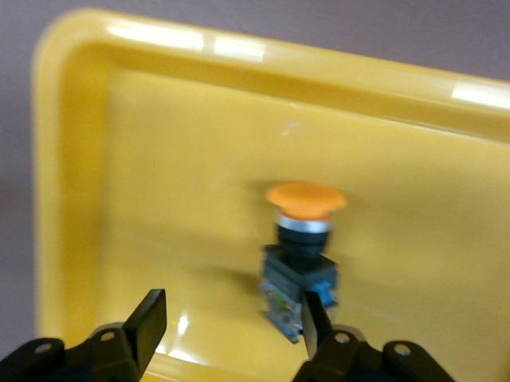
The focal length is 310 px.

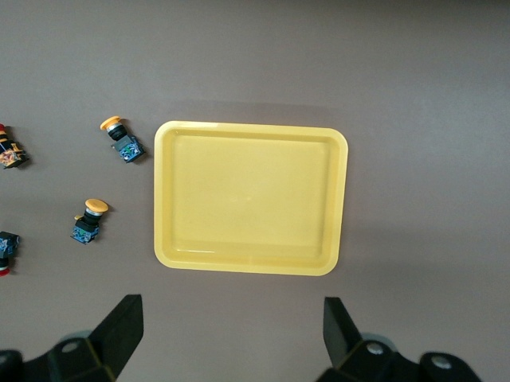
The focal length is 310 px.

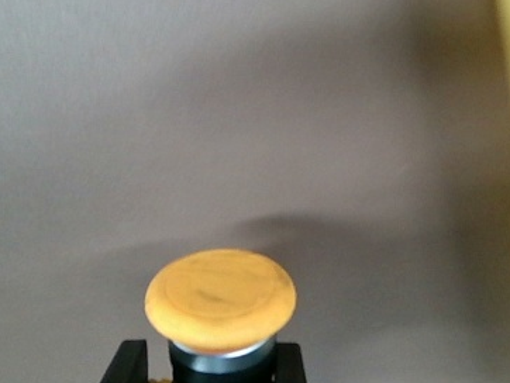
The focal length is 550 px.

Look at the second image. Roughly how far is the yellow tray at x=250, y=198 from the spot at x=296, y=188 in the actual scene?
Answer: About 8.7 centimetres.
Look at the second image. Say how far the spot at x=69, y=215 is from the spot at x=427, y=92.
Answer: About 69.4 centimetres.
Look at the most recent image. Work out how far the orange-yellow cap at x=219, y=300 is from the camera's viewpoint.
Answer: About 14.3 centimetres.
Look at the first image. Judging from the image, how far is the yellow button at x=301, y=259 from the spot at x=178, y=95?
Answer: About 11.6 centimetres.
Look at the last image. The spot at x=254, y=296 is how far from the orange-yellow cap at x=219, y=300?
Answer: About 0.9 centimetres.
